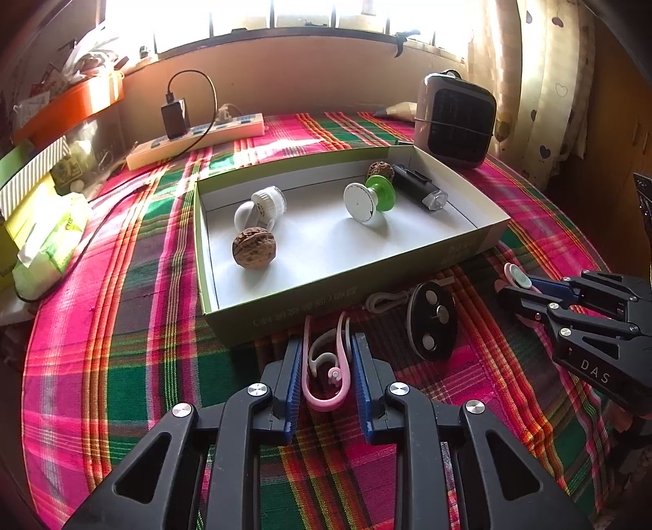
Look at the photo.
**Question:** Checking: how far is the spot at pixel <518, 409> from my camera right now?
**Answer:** approx. 11 cm

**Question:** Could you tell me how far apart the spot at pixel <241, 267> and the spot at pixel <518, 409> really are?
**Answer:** approx. 21 cm

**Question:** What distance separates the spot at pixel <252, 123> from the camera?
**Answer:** approx. 34 cm

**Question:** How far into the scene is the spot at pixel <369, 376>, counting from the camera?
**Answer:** approx. 9 cm

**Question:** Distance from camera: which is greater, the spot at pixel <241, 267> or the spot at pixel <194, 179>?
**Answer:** the spot at pixel <194, 179>

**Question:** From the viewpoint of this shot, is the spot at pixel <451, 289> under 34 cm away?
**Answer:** yes

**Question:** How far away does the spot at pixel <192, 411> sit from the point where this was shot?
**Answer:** approx. 6 cm

